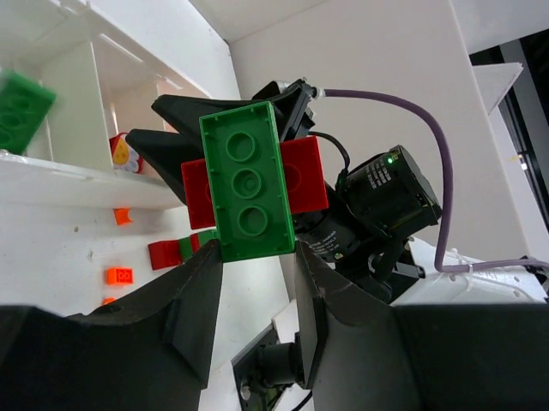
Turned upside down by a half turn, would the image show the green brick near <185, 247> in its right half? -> yes
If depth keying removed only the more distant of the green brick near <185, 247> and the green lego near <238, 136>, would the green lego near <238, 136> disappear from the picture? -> no
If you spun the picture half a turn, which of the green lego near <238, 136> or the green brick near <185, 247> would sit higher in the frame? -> the green brick
